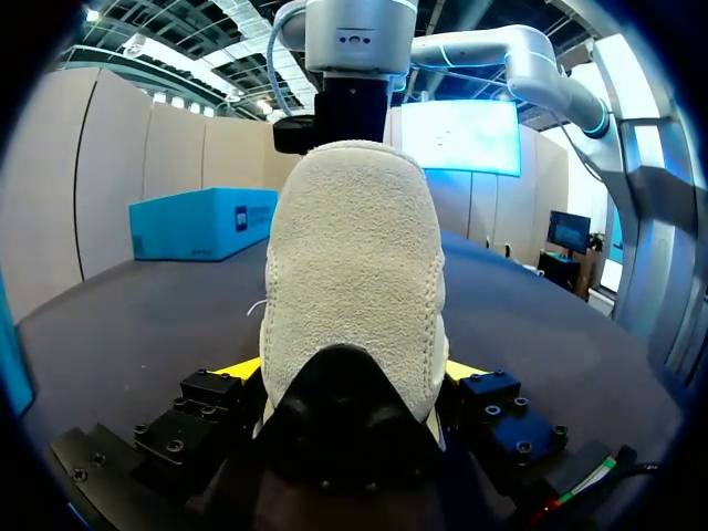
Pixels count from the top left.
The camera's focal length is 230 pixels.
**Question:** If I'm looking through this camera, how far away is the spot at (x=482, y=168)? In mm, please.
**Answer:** 1486 mm

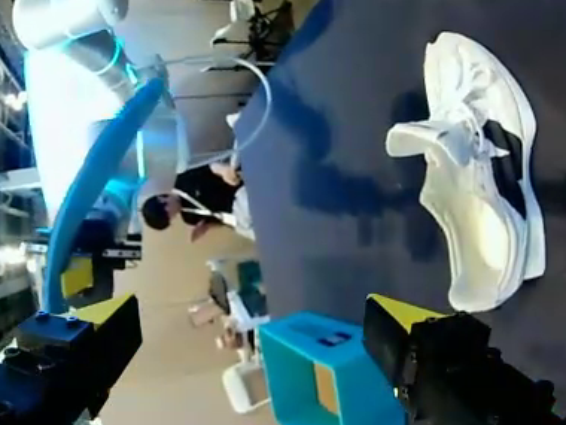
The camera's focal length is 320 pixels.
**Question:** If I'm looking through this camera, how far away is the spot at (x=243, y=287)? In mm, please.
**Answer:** 2073 mm

